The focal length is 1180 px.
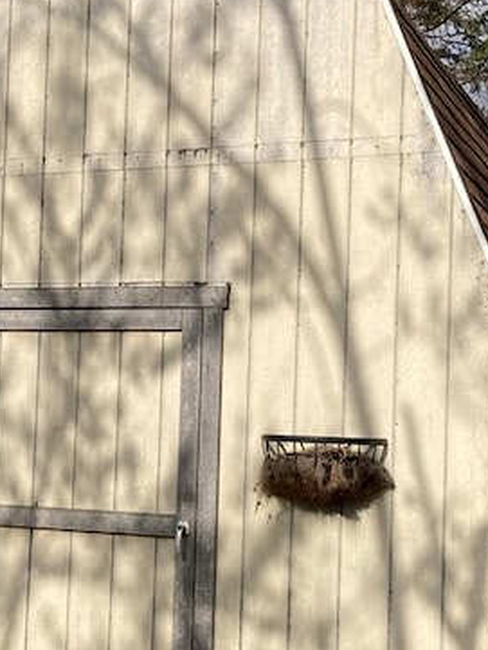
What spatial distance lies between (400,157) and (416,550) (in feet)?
5.71

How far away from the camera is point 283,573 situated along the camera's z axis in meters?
5.34

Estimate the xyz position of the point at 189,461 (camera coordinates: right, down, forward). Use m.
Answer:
(-0.26, 0.65, 5.55)

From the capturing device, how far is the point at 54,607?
574 cm

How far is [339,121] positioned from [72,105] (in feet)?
4.65

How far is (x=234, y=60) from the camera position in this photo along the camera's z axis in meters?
5.69

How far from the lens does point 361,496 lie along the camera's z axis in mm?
5197

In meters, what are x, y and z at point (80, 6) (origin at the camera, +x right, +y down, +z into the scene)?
(-0.83, -1.62, 6.01)

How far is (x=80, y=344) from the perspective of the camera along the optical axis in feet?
19.3

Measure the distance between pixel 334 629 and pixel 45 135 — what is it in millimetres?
2845

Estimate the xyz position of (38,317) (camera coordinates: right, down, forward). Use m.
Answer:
(-1.04, -0.04, 5.94)

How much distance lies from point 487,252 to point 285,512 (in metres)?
1.46

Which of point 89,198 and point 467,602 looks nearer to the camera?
point 467,602

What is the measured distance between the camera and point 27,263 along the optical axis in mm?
6013

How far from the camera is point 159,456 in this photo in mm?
5646

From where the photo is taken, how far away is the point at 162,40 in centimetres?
582

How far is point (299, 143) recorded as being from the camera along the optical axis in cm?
552

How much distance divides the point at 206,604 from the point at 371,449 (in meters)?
1.08

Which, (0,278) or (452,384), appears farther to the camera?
(0,278)

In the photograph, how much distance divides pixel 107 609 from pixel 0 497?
818 mm
